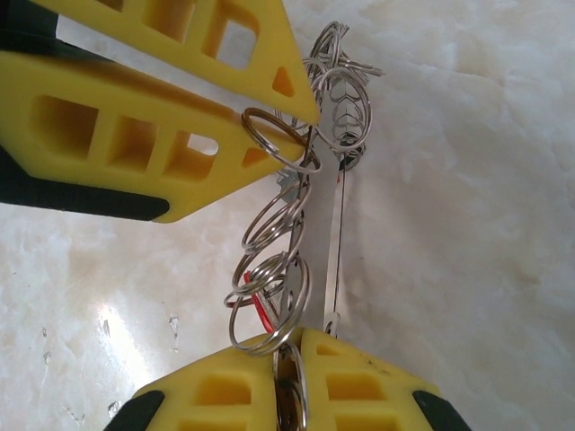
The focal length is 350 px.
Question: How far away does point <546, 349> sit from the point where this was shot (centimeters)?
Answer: 16.9

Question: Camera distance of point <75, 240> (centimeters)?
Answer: 23.7

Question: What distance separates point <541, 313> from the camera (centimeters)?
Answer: 17.5

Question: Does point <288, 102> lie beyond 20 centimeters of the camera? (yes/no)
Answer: no

